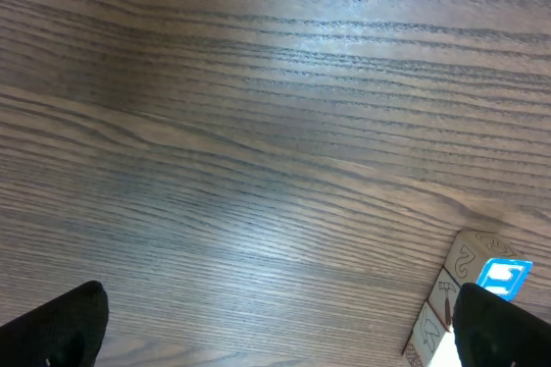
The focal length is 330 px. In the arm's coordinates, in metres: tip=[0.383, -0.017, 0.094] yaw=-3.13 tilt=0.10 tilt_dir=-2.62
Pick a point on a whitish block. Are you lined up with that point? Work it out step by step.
Whitish block: at (448, 284)
Spot straight below the gripper: (259, 172)
Error right in the image: about 0.125 m
Error up in the image: about -0.079 m
Image right, in the arm's axes = (cos(yaw), sin(yaw)) = (cos(-3.13), sin(-3.13)) = (-1.000, -0.012)
Image up, in the arm's axes = (-sin(yaw), cos(yaw)) = (0.012, -1.000)
Move = error right * image right + error up * image up = 0.125 * (-1.000, -0.012) + (-0.079) * (0.012, -1.000) = (-0.126, 0.077) m
New position = tip + move = (0.383, -0.017) + (-0.126, 0.077) = (0.257, 0.060) m
Length of the move = sqrt((-0.126)^2 + 0.077^2) = 0.148 m
Lined up (within 0.02 m)? 0.148 >= 0.02, so no
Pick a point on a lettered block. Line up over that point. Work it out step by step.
Lettered block: at (486, 263)
Spot straight below the gripper: (259, 172)
Error right in the image: about 0.130 m
Error up in the image: about -0.049 m
Image right, in the arm's axes = (cos(yaw), sin(yaw)) = (cos(-3.13), sin(-3.13)) = (-1.000, -0.012)
Image up, in the arm's axes = (-sin(yaw), cos(yaw)) = (0.012, -1.000)
Move = error right * image right + error up * image up = 0.130 * (-1.000, -0.012) + (-0.049) * (0.012, -1.000) = (-0.131, 0.047) m
New position = tip + move = (0.383, -0.017) + (-0.131, 0.047) = (0.252, 0.030) m
Length of the move = sqrt((-0.131)^2 + 0.047^2) = 0.139 m
Lined up already (within 0.02 m)? 0.139 >= 0.02, so no
